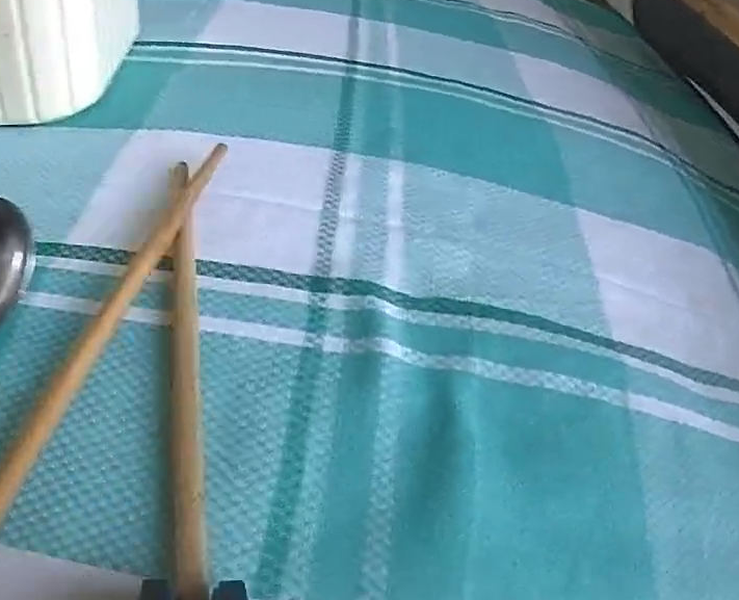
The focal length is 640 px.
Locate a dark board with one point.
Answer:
(720, 62)

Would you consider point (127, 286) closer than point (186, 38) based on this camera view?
Yes

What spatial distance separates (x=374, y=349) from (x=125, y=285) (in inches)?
2.80

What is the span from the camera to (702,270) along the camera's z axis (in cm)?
25.1

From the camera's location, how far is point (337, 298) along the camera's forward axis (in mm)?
187

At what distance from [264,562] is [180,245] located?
101mm

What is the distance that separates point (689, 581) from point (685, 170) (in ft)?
0.814

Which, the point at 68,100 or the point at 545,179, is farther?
the point at 545,179

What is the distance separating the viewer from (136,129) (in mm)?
236

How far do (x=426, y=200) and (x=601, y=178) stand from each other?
0.103 m

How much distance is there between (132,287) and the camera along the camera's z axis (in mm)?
169

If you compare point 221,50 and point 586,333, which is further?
point 221,50

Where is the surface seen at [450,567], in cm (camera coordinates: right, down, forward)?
(2.0, 5.7, 13.3)

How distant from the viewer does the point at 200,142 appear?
0.234m

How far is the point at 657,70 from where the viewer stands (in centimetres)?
46.5

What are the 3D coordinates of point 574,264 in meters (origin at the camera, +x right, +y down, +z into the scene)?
(0.076, -0.015, 0.227)

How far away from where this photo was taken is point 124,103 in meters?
0.250

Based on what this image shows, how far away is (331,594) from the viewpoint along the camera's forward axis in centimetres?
12.3
